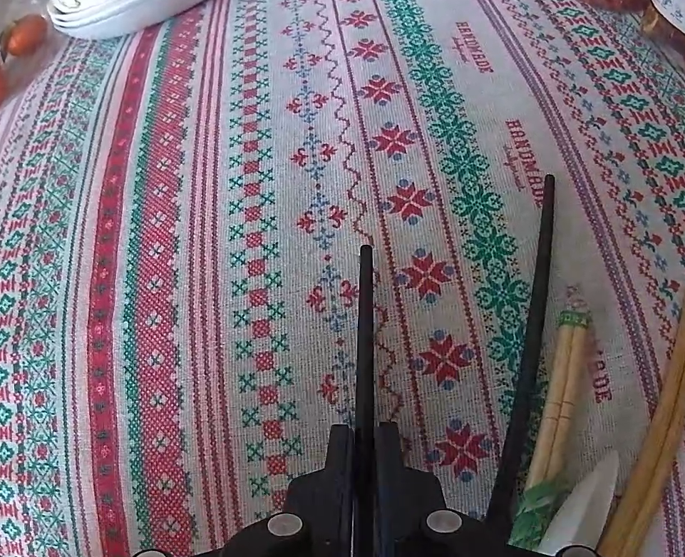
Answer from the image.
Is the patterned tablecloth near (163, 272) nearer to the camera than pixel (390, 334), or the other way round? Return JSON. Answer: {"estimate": "pixel (390, 334)"}
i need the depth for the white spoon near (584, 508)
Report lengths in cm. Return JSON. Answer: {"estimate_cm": 10.1}
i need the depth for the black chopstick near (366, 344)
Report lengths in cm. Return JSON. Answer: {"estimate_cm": 13.5}
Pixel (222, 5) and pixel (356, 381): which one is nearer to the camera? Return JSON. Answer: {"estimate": "pixel (356, 381)"}
